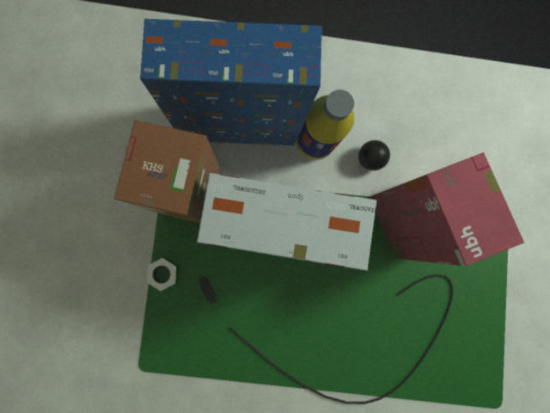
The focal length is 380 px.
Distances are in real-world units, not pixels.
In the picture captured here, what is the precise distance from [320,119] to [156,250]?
0.941ft

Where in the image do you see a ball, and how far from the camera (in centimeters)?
(374, 155), 51.3 centimeters

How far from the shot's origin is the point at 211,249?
526 millimetres

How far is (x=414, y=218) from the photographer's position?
0.436 metres

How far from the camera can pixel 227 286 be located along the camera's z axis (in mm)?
523

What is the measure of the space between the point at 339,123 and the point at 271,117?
76 millimetres

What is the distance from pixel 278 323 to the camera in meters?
0.522

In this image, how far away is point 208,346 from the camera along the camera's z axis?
0.513 m

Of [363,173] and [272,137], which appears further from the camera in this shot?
[363,173]

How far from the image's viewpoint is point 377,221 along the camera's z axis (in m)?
0.545

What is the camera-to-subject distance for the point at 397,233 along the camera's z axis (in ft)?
1.642

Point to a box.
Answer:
(166, 170)

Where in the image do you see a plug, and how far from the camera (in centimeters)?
(207, 289), 51.3 centimeters

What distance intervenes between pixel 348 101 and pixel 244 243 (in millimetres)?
193

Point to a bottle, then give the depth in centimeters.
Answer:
[326, 125], 42.7 centimeters

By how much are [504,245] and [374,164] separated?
19.3cm

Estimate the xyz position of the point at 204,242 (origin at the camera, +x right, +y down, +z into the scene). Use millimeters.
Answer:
(-62, 31, 327)

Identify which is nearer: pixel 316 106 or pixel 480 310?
pixel 316 106

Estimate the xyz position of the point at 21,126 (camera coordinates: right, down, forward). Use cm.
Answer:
(-37.0, -11.7, 52.7)

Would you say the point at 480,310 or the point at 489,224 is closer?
the point at 489,224

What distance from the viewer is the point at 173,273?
0.500 meters
